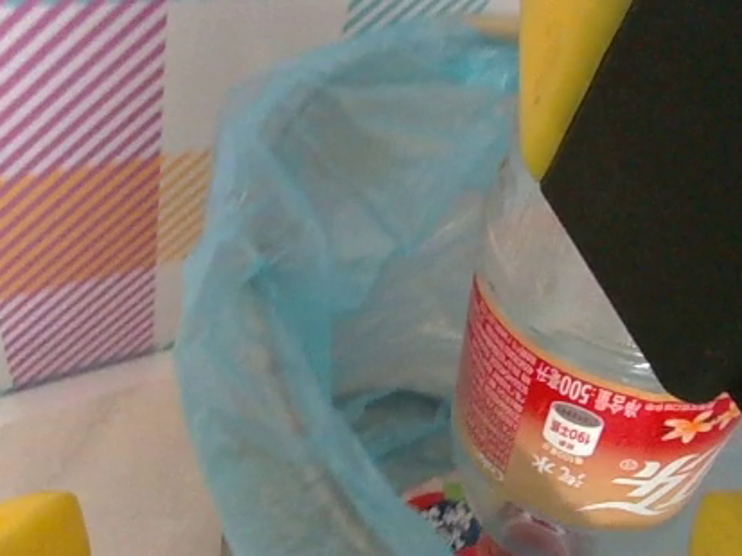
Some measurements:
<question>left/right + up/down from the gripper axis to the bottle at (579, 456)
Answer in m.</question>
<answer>right by 0.041m, then down by 0.031m</answer>
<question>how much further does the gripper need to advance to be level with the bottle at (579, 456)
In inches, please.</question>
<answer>about 1.9in</answer>
